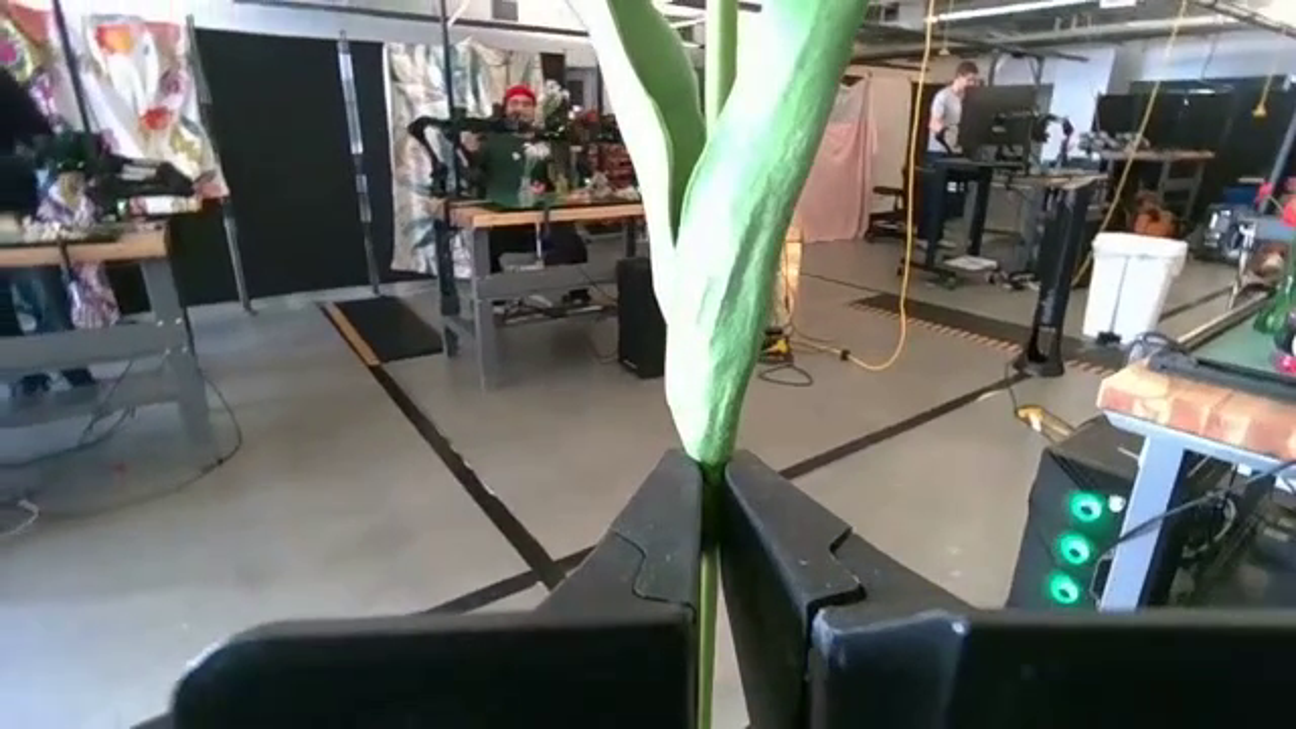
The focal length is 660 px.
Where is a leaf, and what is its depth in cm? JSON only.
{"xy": [762, 144], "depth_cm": 9.0}
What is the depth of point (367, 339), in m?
3.958
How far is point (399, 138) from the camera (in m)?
4.841
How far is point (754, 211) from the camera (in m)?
0.092
